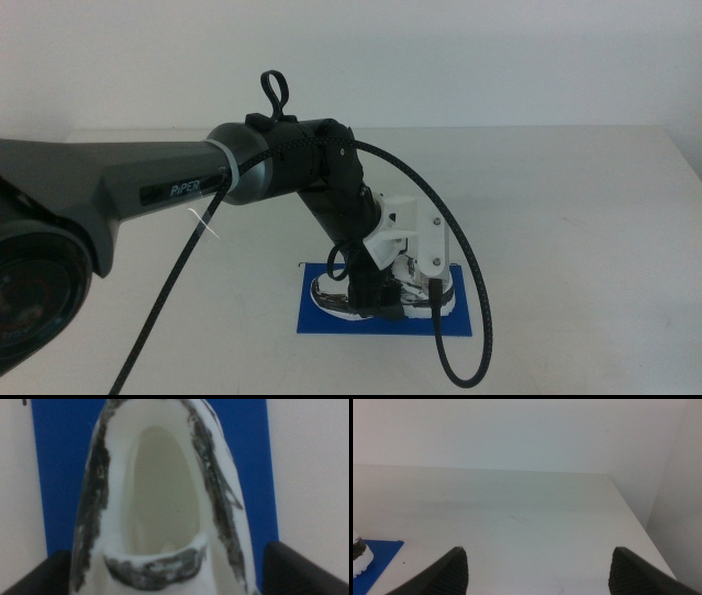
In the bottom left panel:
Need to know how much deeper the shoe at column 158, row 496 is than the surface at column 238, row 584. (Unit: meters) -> around 0.025 m
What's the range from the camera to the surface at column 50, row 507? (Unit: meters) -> around 0.159 m
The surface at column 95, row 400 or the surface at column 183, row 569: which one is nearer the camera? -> the surface at column 183, row 569
